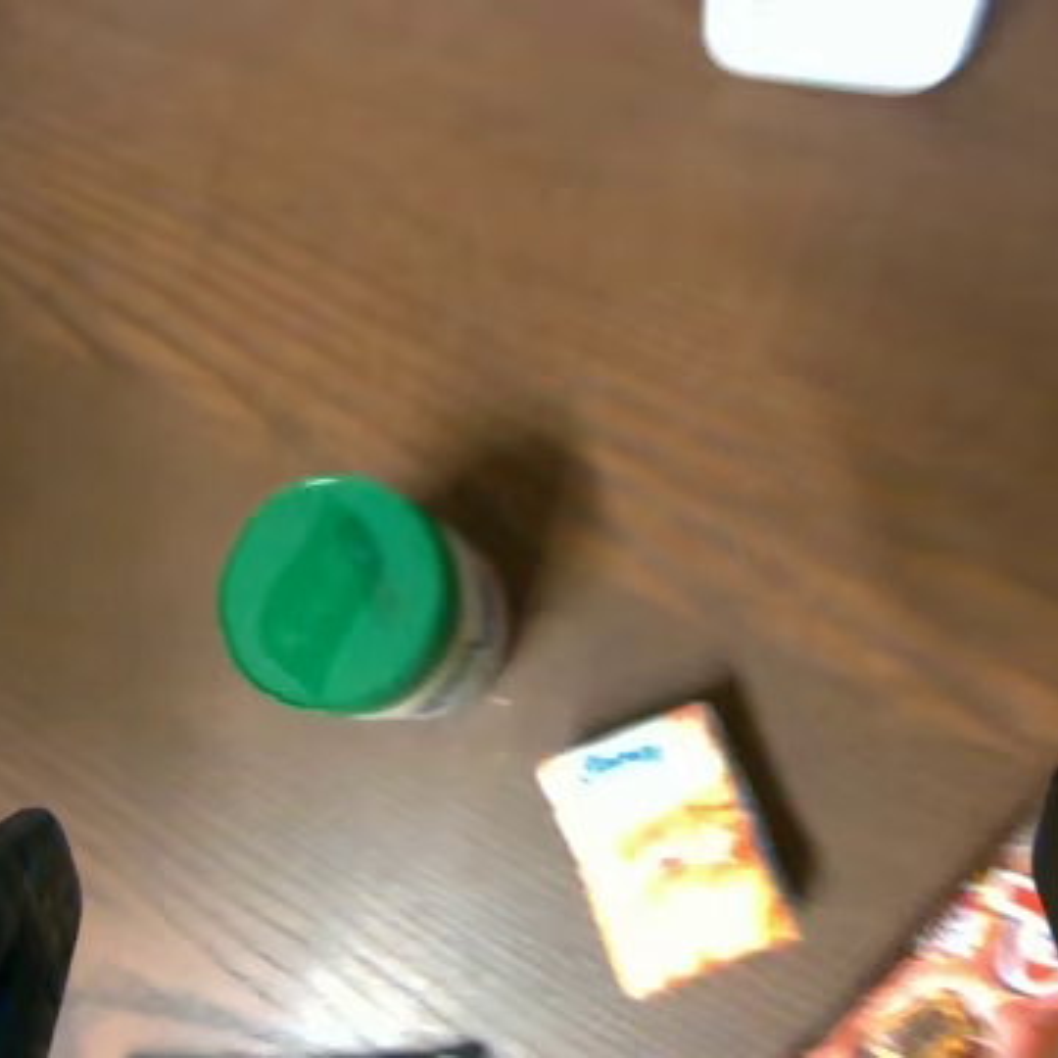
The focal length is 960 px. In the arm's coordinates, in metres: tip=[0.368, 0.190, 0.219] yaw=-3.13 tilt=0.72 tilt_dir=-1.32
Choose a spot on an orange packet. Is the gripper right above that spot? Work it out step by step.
Orange packet: pixel (648, 794)
Spot straight below the gripper: (665, 816)
Gap right in the image ~ -0.005 m
Gap up in the image ~ 0.006 m
Image right, in the arm's axes = (cos(yaw), sin(yaw)) = (cos(-3.13), sin(-3.13)) = (-1.000, -0.012)
Image up, in the arm's axes = (-sin(yaw), cos(yaw)) = (0.012, -1.000)
Move = gap right * image right + gap up * image up = -0.005 * (-1.000, -0.012) + 0.006 * (0.012, -1.000) = (0.005, -0.006) m
Goal = tip + move = (0.368, 0.190) + (0.005, -0.006) = (0.373, 0.184) m
Length of the move = sqrt(0.005**2 + (-0.006)**2) = 0.008 m
Lined up (within 0.02 m)? 0.008 < 0.02, so yes
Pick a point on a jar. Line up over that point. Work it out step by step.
Jar: pixel (360, 592)
Spot straight below the gripper: (665, 816)
Gap right in the image ~ -0.075 m
Gap up in the image ~ 0.059 m
Image right, in the arm's axes = (cos(yaw), sin(yaw)) = (cos(-3.13), sin(-3.13)) = (-1.000, -0.012)
Image up, in the arm's axes = (-sin(yaw), cos(yaw)) = (0.012, -1.000)
Move = gap right * image right + gap up * image up = -0.075 * (-1.000, -0.012) + 0.059 * (0.012, -1.000) = (0.076, -0.058) m
Goal = tip + move = (0.368, 0.190) + (0.076, -0.058) = (0.444, 0.132) m
Length of the move = sqrt(0.076**2 + (-0.058)**2) = 0.096 m
Already lined up (within 0.02 m)? 0.096 >= 0.02, so no
